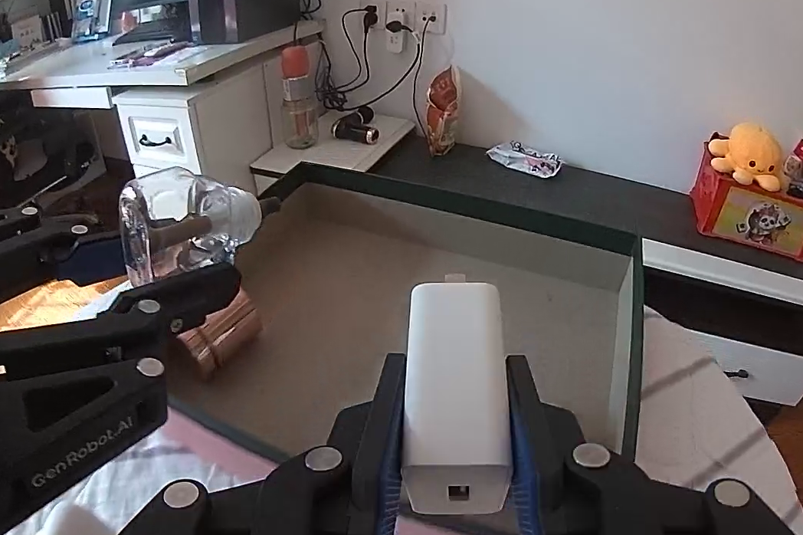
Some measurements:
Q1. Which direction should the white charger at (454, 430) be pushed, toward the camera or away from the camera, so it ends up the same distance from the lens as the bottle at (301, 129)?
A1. away from the camera

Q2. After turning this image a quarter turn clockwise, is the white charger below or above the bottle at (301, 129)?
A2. below

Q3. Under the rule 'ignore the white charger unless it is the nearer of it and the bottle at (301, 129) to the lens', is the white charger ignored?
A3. no

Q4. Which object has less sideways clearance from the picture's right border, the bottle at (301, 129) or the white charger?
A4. the white charger

